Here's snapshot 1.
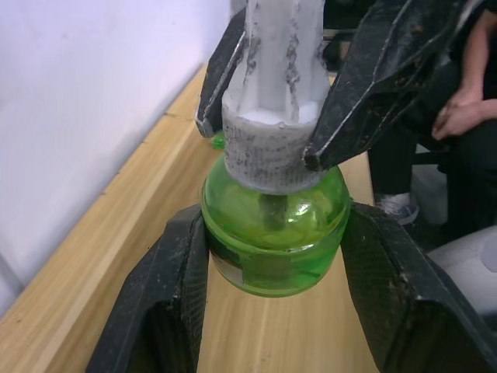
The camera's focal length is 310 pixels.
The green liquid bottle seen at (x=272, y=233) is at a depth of 7.1 cm.
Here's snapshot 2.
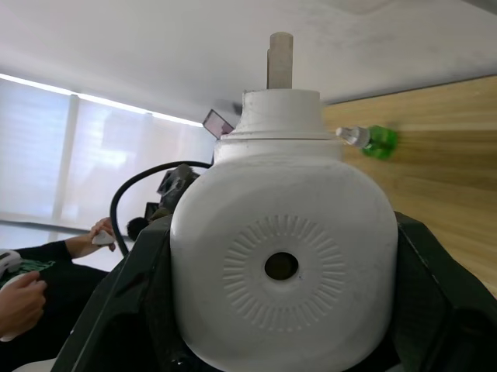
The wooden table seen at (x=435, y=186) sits 34.0 cm from the camera.
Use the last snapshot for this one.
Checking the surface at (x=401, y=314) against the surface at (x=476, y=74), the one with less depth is the surface at (x=401, y=314).
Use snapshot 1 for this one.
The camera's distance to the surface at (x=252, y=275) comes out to 8.0 cm.
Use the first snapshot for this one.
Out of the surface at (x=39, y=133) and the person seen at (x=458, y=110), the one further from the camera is the person seen at (x=458, y=110).
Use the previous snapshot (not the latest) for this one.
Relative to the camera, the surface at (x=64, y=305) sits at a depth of 23.4 cm.
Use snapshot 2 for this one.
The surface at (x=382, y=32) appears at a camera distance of 30.9 cm.
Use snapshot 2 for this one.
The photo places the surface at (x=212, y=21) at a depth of 38.8 cm.
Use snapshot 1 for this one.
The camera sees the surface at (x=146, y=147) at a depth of 38.7 cm.
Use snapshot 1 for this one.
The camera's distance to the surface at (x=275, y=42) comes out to 5.3 cm.
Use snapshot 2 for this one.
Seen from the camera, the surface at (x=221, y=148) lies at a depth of 8.2 cm.
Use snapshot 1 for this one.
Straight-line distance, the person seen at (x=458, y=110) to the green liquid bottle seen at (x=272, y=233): 97.2 cm.
